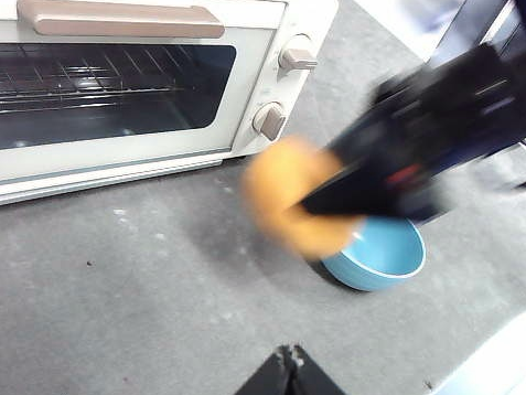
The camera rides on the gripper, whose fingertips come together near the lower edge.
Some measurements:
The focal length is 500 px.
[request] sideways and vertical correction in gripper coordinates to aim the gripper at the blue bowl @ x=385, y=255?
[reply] right 11 centimeters, down 12 centimeters
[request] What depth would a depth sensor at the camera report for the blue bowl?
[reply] 56 centimeters
